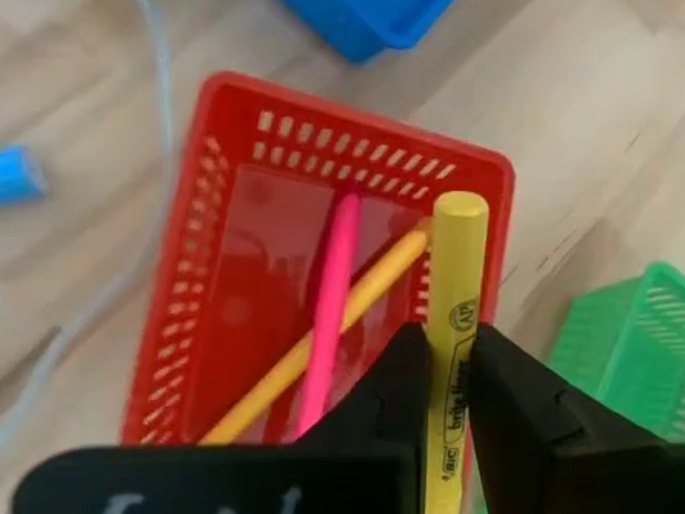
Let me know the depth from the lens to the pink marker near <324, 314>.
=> 19.2 cm, roughly.
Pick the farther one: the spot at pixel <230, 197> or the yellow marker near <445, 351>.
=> My answer is the spot at pixel <230, 197>.
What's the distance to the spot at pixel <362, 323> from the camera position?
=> It's 22.4 cm away.
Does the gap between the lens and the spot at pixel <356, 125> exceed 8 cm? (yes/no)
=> yes
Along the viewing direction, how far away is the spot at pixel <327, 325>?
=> Looks like 19.1 cm.
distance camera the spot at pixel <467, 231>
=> That's 8.0 cm.
